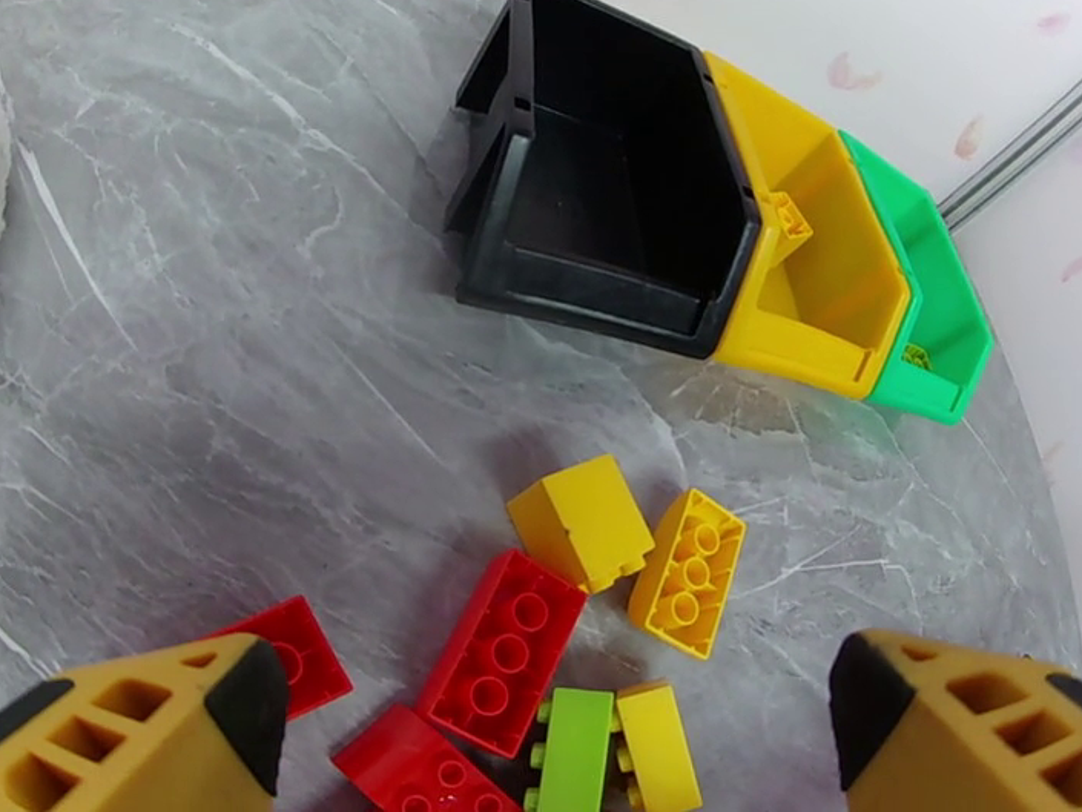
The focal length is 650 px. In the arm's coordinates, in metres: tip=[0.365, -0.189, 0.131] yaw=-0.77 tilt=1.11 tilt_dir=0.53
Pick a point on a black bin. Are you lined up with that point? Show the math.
Black bin: pixel (603, 211)
Spot straight below the gripper: (387, 691)
Gap right in the image ~ 0.085 m
Gap up in the image ~ 0.243 m
Image right, in the arm's axes = (cos(yaw), sin(yaw)) = (cos(-0.77), sin(-0.77)) = (0.718, -0.696)
Image up, in the arm's axes = (-sin(yaw), cos(yaw)) = (0.696, 0.718)
Move = gap right * image right + gap up * image up = 0.085 * (0.718, -0.696) + 0.243 * (0.696, 0.718) = (0.230, 0.115) m
Goal = tip + move = (0.365, -0.189) + (0.230, 0.115) = (0.595, -0.074) m
Distance to move = sqrt(0.230**2 + 0.115**2) = 0.257 m
Lined up (within 0.02 m)? 0.257 >= 0.02, so no
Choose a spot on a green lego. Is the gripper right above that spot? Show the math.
Green lego: pixel (573, 755)
Spot straight below the gripper: (387, 691)
Gap right in the image ~ 0.051 m
Gap up in the image ~ -0.018 m
Image right, in the arm's axes = (cos(yaw), sin(yaw)) = (cos(-0.77), sin(-0.77)) = (0.718, -0.696)
Image up, in the arm's axes = (-sin(yaw), cos(yaw)) = (0.696, 0.718)
Move = gap right * image right + gap up * image up = 0.051 * (0.718, -0.696) + (-0.018) * (0.696, 0.718) = (0.024, -0.048) m
Goal = tip + move = (0.365, -0.189) + (0.024, -0.048) = (0.389, -0.237) m
Distance to move = sqrt(0.024**2 + (-0.048)**2) = 0.054 m
Lined up (within 0.02 m)? 0.054 >= 0.02, so no
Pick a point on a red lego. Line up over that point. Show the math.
Red lego: pixel (484, 689)
Spot straight below the gripper: (387, 691)
Gap right in the image ~ 0.028 m
Gap up in the image ~ 0.003 m
Image right, in the arm's axes = (cos(yaw), sin(yaw)) = (cos(-0.77), sin(-0.77)) = (0.718, -0.696)
Image up, in the arm's axes = (-sin(yaw), cos(yaw)) = (0.696, 0.718)
Move = gap right * image right + gap up * image up = 0.028 * (0.718, -0.696) + 0.003 * (0.696, 0.718) = (0.022, -0.017) m
Goal = tip + move = (0.365, -0.189) + (0.022, -0.017) = (0.387, -0.206) m
Distance to move = sqrt(0.022**2 + (-0.017)**2) = 0.028 m
Lined up before the move (within 0.02 m)? 0.028 >= 0.02, so no
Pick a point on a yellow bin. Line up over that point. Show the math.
Yellow bin: pixel (820, 304)
Spot straight below the gripper: (387, 691)
Gap right in the image ~ 0.228 m
Gap up in the image ~ 0.221 m
Image right, in the arm's axes = (cos(yaw), sin(yaw)) = (cos(-0.77), sin(-0.77)) = (0.718, -0.696)
Image up, in the arm's axes = (-sin(yaw), cos(yaw)) = (0.696, 0.718)
Move = gap right * image right + gap up * image up = 0.228 * (0.718, -0.696) + 0.221 * (0.696, 0.718) = (0.318, 0.000) m
Goal = tip + move = (0.365, -0.189) + (0.318, 0.000) = (0.683, -0.189) m
Distance to move = sqrt(0.318**2 + 0.000**2) = 0.318 m
Lined up before the move (within 0.02 m)? 0.318 >= 0.02, so no
